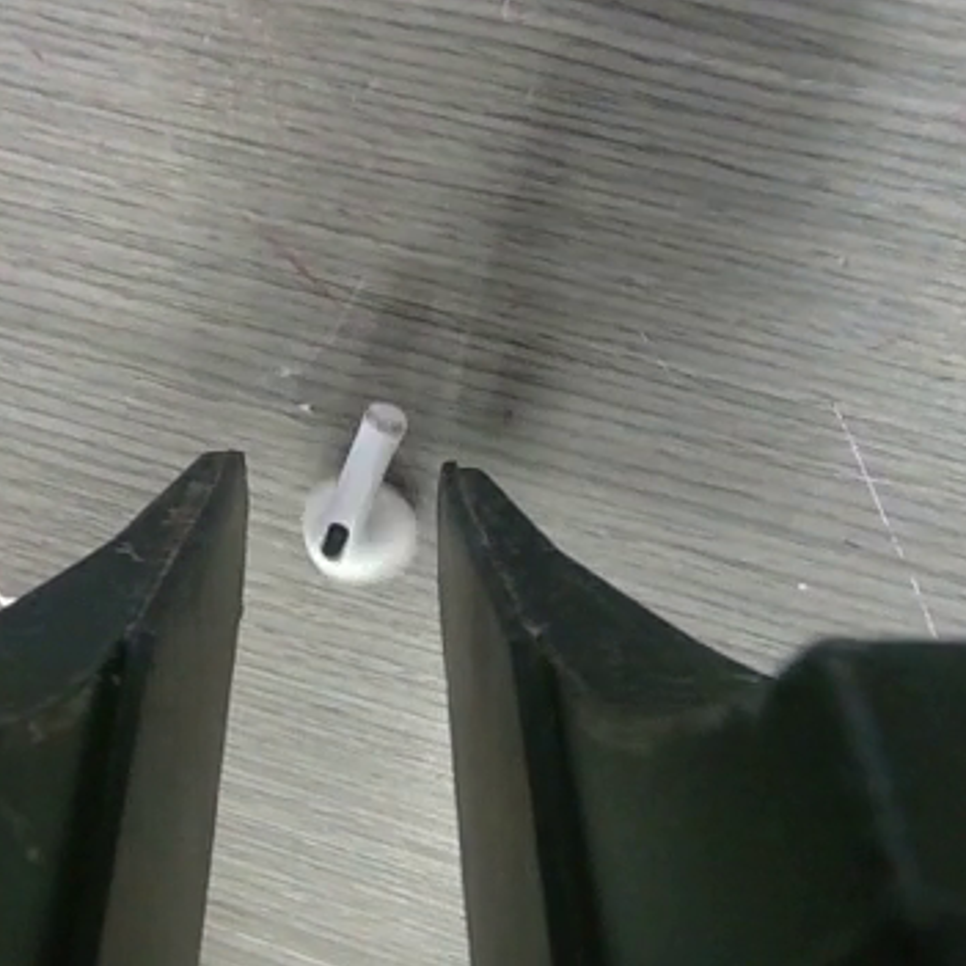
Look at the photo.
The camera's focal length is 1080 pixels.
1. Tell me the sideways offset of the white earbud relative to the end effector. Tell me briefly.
0.4 cm right, more or less.
